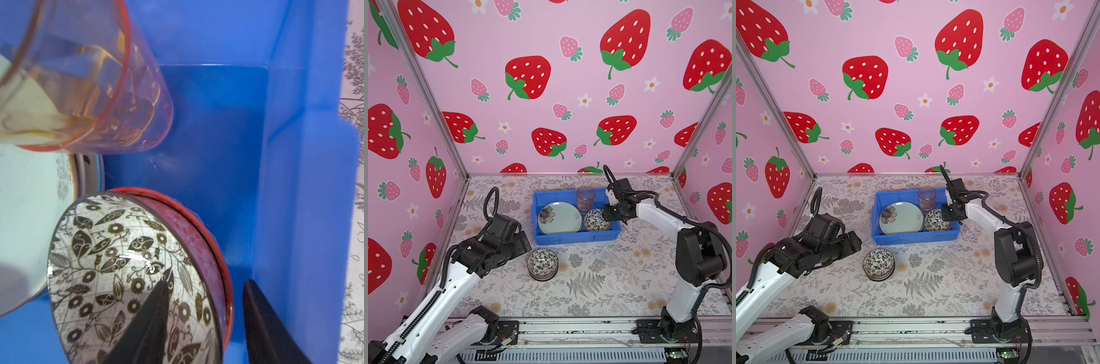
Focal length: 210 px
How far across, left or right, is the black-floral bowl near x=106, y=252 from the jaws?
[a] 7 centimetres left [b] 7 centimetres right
a
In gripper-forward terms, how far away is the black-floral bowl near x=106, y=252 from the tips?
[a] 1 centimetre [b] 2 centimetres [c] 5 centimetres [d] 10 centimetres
c
